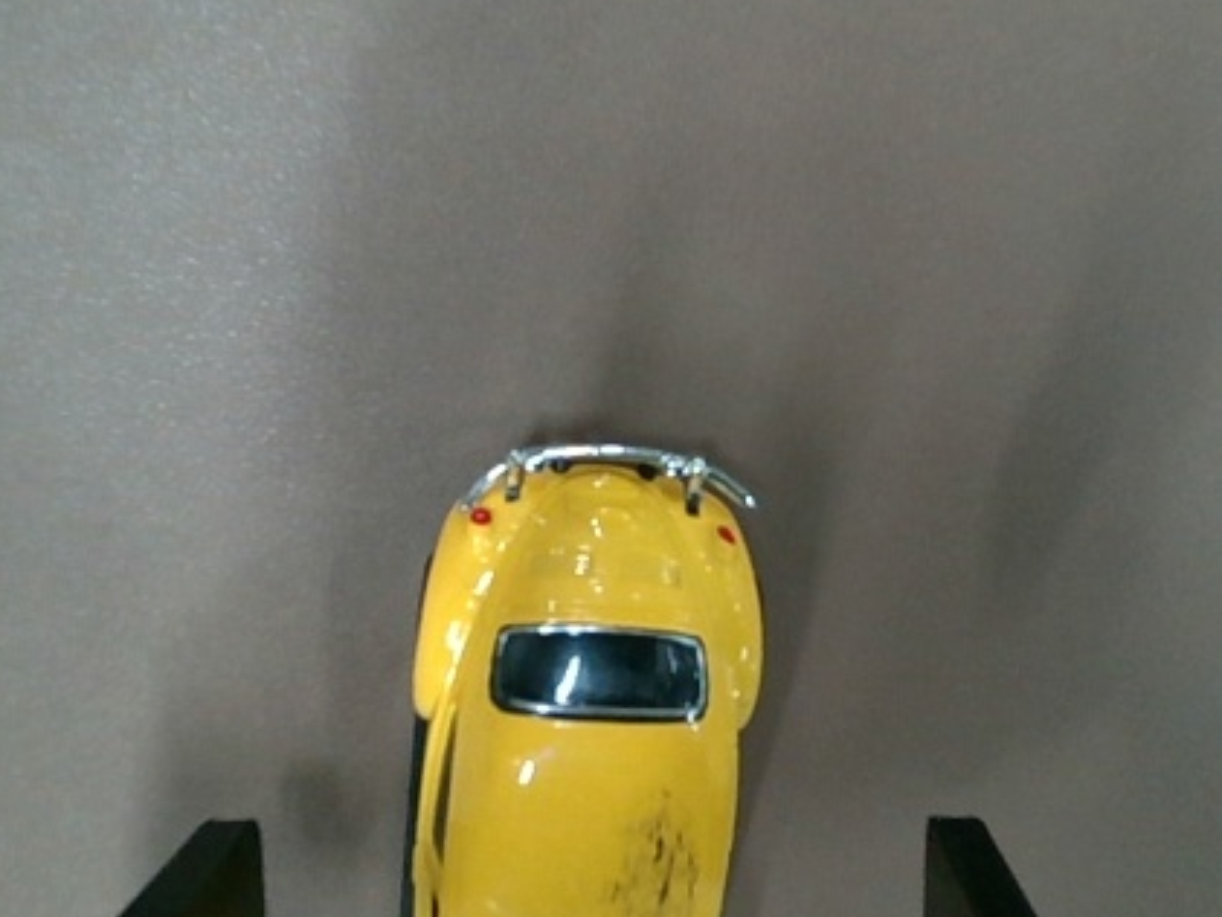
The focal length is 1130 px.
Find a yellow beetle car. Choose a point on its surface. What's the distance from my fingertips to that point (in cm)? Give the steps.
Where the fingertips would meet: pixel (597, 841), depth ≈ 16.4 cm
Yellow beetle car: pixel (590, 605), depth ≈ 13.5 cm
Ahead = object depth − fingertip depth = 13.5 − 16.4 = -2.9 cm
Right of the fingertips ≈ 0.1 cm
Down from the fingertips ≈ -4.0 cm
Distance = √(ahead² + right² + down²) = √((-2.9)² + 0.1² + (-4.0)²) = 4.9 cm
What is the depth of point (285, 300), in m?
0.150
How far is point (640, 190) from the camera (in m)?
0.154
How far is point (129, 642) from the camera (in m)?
0.154
